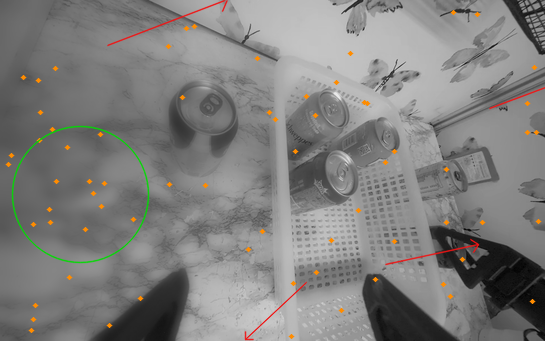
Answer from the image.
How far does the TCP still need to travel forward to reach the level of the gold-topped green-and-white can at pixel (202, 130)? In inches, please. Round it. 4 inches
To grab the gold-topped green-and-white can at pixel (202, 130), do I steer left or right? left
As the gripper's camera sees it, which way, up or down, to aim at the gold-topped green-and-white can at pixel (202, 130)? up
